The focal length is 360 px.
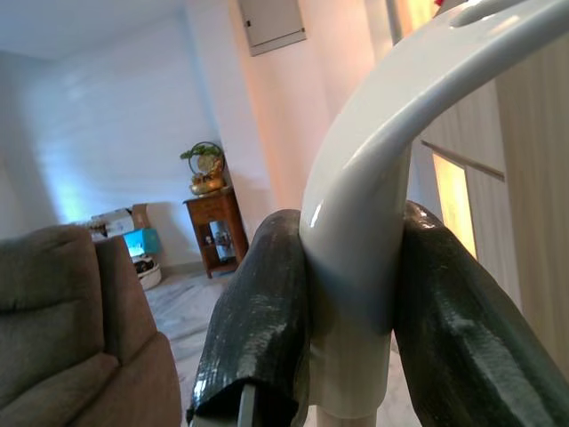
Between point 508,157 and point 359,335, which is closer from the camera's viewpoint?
point 359,335

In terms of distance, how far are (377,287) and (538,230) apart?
3.273 feet

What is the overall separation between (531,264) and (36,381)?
4.454ft

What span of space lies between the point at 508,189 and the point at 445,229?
0.948 metres

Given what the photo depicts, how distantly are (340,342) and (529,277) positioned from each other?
3.360 feet

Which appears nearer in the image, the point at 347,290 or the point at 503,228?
the point at 347,290

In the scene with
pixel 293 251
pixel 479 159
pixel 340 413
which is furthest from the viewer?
pixel 479 159

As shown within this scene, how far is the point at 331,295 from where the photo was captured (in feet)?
0.242

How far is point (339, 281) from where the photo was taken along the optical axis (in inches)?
2.81

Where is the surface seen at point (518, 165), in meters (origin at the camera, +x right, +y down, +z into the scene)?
(0.556, -0.098, 0.859)

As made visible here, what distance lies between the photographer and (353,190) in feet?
0.204

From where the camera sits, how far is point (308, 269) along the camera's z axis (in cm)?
7.4

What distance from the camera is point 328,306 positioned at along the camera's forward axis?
0.076m

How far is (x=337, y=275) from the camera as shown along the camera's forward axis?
0.232 ft

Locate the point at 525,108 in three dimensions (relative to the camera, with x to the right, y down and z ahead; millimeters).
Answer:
(554, -228, 832)

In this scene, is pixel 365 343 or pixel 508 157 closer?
pixel 365 343

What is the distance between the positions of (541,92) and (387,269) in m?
0.972

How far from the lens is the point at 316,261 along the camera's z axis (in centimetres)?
7.2

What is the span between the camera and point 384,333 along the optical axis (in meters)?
0.081

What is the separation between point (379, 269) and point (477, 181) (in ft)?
3.963

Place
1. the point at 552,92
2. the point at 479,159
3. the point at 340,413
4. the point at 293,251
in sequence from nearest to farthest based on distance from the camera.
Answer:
1. the point at 293,251
2. the point at 340,413
3. the point at 552,92
4. the point at 479,159

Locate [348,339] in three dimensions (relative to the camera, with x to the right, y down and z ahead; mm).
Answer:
(14, 29, 80)

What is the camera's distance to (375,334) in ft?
0.262
